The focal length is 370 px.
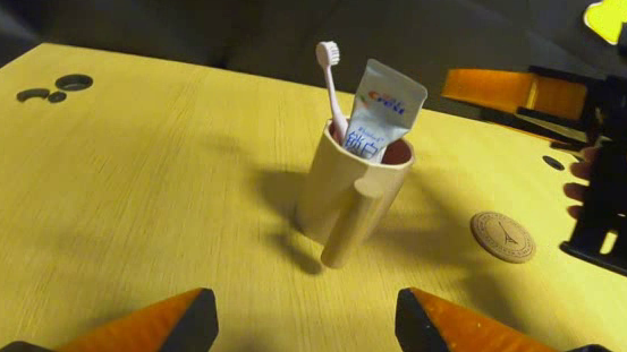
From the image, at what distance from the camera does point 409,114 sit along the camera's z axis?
0.793 feet

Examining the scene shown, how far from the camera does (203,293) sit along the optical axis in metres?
0.143

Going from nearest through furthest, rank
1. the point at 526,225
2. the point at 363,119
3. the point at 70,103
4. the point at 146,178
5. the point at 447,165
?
the point at 363,119, the point at 146,178, the point at 70,103, the point at 526,225, the point at 447,165

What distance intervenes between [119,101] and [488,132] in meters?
0.629

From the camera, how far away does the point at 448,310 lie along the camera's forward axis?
12.5cm

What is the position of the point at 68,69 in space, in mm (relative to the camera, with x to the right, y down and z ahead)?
(-340, -157, 399)

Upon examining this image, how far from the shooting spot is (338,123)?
0.925 ft

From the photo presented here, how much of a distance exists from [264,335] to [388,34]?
0.470 meters

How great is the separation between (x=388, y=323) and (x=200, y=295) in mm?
168

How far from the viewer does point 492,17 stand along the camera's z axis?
0.470 meters

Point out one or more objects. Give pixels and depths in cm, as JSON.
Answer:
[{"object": "yellow desktop", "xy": [41, 230], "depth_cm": 21.5}]

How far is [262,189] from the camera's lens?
339 mm

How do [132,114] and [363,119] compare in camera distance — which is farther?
[132,114]

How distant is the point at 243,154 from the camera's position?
37.5 centimetres

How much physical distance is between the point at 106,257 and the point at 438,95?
568 millimetres

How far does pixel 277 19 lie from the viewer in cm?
45.9

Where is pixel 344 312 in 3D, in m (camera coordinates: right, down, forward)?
(0.022, 0.116, 0.251)
